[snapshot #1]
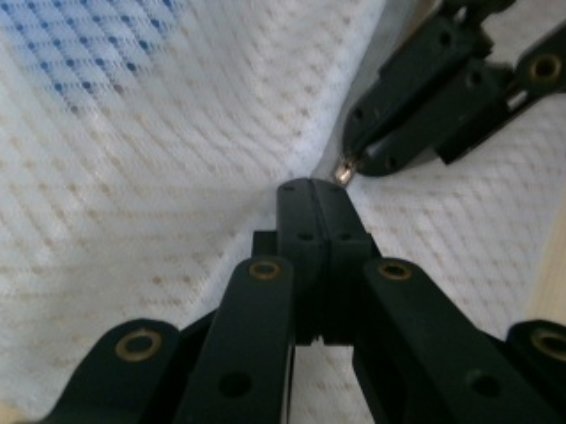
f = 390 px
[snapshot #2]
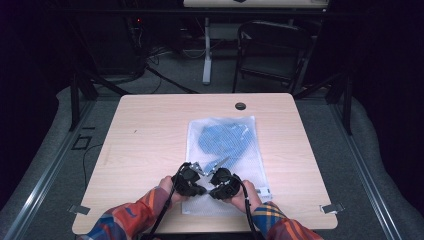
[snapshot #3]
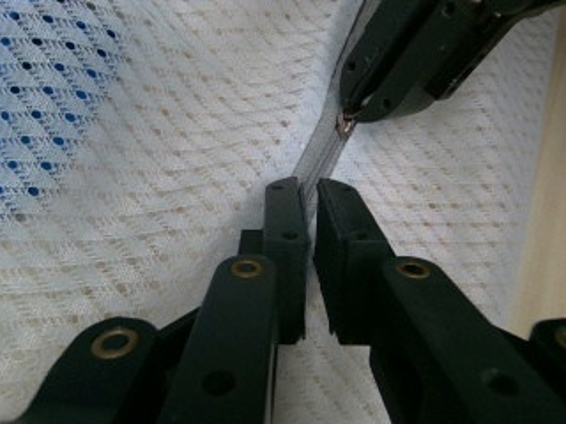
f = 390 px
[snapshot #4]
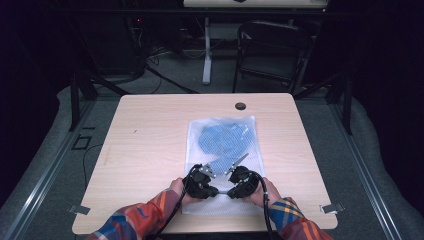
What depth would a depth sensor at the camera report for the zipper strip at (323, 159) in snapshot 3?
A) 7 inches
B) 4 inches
B
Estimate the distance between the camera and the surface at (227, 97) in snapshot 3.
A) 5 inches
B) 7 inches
A
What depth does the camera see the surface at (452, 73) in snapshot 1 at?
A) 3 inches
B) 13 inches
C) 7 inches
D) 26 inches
A
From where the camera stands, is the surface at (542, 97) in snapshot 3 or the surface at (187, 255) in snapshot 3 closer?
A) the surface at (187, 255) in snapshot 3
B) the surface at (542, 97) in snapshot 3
A
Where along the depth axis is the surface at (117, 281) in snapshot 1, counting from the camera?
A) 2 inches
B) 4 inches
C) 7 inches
B
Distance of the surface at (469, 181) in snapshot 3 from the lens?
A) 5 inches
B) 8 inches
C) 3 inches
A
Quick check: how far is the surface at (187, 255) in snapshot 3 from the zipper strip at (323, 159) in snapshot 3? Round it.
2 inches
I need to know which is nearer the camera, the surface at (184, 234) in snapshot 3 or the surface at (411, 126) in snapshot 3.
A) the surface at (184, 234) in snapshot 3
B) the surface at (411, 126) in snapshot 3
A
